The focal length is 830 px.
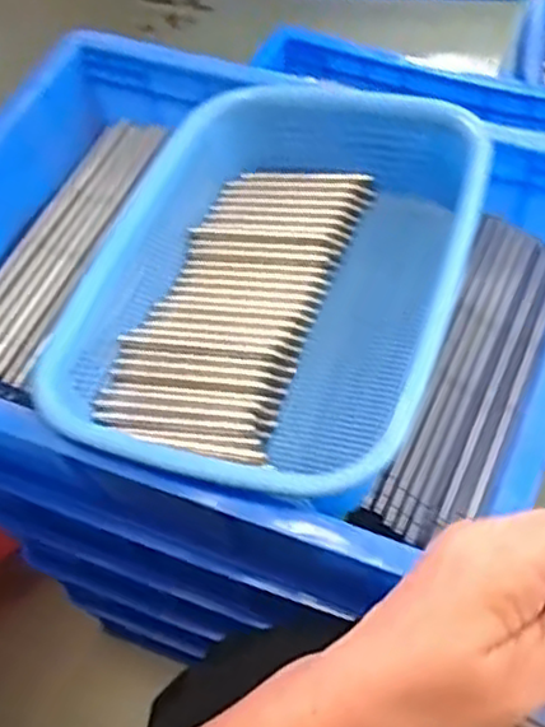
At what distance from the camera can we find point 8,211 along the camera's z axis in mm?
606

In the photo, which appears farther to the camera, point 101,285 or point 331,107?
point 331,107

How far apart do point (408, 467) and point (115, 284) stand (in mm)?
206

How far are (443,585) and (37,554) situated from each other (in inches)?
22.24

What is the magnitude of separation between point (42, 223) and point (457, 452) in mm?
343

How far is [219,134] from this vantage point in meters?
0.576

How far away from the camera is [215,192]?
59.0 centimetres

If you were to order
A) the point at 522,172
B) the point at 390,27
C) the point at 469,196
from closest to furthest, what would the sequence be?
the point at 469,196 < the point at 522,172 < the point at 390,27

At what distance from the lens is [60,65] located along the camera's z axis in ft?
2.027

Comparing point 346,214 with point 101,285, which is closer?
point 101,285

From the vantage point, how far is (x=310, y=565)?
1.576 feet

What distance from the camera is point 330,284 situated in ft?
1.806

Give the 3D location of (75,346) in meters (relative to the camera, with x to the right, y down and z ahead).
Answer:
(-0.110, -0.008, 0.482)

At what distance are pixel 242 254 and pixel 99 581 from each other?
0.356 m

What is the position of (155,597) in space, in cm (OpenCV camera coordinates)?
(-10.7, 21.6, 75.7)

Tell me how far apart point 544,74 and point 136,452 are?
75.8 centimetres

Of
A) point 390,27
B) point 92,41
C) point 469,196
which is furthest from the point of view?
point 390,27

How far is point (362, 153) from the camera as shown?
1.916 ft

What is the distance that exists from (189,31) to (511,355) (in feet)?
3.974

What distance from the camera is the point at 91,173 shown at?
637 mm

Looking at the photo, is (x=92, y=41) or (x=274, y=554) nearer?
(x=274, y=554)

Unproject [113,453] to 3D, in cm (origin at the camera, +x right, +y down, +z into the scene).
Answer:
(-8.2, 4.8, 44.2)

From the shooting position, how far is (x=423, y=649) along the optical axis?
253 mm
